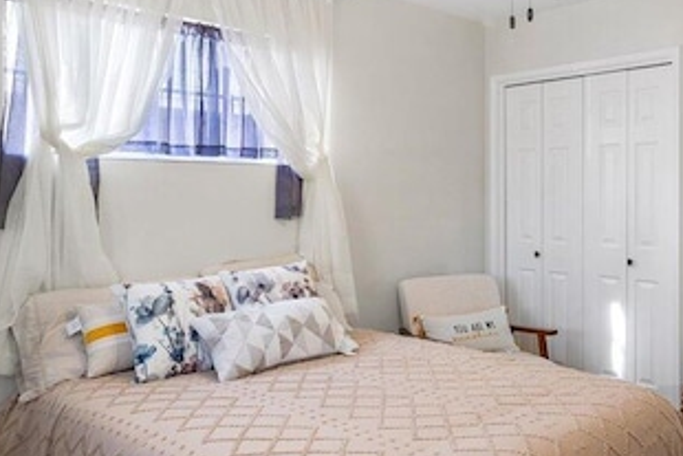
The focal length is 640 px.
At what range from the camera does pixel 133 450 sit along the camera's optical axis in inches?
74.3

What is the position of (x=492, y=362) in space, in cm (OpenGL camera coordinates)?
(60, -53, -246)

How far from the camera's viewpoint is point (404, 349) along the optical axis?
109 inches

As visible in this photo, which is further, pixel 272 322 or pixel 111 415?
pixel 272 322

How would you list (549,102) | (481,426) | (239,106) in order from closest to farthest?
(481,426), (239,106), (549,102)

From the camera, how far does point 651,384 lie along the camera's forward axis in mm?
3320

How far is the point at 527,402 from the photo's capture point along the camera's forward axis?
192cm

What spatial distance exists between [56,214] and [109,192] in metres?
0.23

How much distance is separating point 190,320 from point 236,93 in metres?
1.17

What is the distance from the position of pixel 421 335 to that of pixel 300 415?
1555 mm

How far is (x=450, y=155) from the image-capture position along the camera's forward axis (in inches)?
158

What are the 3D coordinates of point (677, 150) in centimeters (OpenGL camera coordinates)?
(180, 41, -315)

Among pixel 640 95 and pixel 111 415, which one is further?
pixel 640 95

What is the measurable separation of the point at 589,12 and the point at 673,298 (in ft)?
5.64

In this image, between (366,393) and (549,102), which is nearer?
(366,393)

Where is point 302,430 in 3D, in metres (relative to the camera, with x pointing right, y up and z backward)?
(-0.09, -0.55, -1.81)

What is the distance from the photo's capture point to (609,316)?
354 centimetres

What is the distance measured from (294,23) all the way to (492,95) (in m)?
1.51

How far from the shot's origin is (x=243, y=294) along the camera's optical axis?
2.80 m

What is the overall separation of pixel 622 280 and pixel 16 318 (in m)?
2.89

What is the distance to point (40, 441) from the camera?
7.64 ft

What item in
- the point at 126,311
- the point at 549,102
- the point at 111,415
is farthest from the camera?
the point at 549,102

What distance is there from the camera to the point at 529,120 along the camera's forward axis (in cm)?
394
